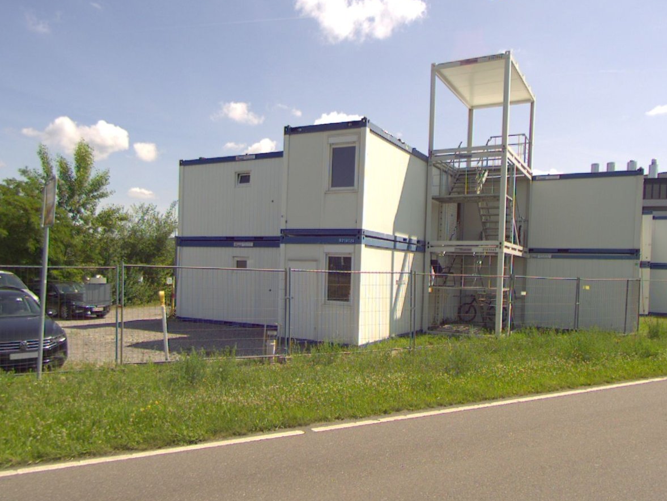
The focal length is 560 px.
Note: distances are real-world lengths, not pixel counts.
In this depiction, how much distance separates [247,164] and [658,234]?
88.0ft

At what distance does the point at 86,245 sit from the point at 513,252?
20435 millimetres

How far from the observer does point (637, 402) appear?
7209 millimetres

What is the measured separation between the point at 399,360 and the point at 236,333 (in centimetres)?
680

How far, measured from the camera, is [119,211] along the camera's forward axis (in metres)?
29.5

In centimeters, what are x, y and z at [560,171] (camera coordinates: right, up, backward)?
(833, 275, -2123)

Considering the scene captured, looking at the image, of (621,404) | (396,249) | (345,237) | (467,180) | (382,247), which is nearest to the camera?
(621,404)

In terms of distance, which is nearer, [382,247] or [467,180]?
[382,247]

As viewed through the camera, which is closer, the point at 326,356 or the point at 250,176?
the point at 326,356

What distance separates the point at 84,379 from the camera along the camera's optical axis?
7.28 meters

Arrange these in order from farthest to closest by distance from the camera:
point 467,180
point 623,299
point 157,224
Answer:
point 157,224
point 467,180
point 623,299

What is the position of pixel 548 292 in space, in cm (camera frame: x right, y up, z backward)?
(800, -153, -2124)

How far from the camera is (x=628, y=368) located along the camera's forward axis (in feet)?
31.7

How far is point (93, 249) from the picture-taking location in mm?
27747

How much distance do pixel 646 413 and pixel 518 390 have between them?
159 cm

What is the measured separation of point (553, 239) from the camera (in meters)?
21.3

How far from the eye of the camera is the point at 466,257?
22.7m

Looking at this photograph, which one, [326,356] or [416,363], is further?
[326,356]

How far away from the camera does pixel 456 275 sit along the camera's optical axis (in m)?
19.4

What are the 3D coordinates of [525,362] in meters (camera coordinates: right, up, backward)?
(3.17, -1.79, -9.34)

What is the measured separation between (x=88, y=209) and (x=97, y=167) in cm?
216

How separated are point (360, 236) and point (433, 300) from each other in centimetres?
642

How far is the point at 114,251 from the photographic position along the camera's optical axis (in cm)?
2969
